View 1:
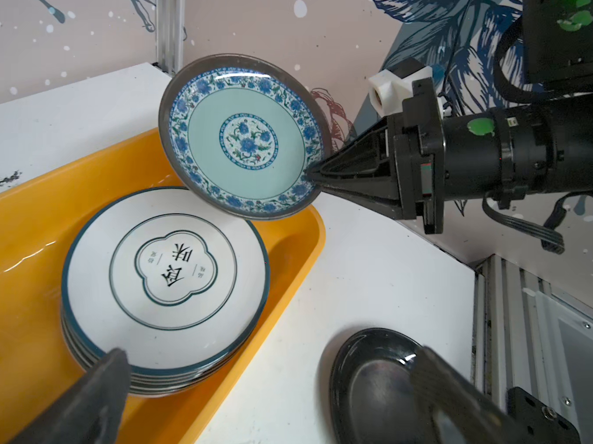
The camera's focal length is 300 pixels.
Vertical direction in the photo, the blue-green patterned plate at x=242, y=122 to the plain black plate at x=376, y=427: down.
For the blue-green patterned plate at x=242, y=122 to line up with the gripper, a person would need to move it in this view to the right.
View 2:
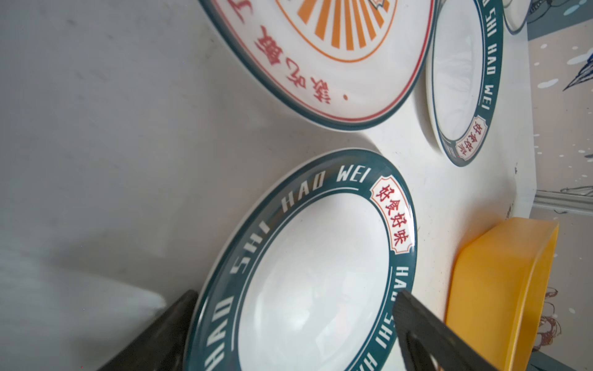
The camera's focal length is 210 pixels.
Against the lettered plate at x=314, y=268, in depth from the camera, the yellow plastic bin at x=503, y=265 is farther.
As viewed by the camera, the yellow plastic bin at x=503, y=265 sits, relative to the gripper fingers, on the right.
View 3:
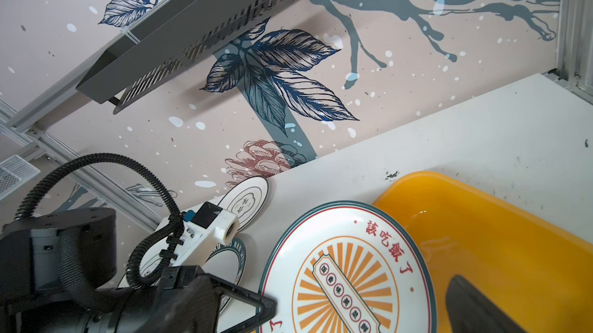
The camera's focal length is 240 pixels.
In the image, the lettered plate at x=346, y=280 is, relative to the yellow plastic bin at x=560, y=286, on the left.
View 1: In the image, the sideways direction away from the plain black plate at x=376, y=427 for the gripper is left.
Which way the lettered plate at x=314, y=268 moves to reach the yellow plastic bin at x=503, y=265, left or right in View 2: right.
